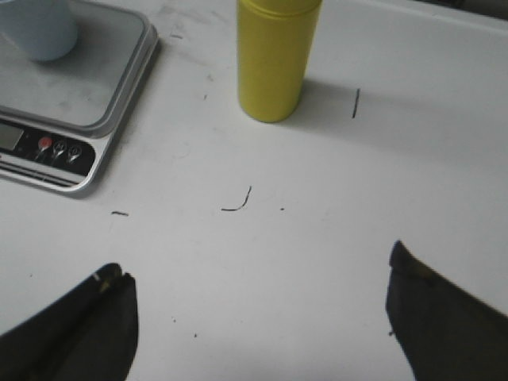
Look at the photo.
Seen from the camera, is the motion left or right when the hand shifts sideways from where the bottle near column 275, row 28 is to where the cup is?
left

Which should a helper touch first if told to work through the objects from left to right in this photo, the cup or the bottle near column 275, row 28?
the cup

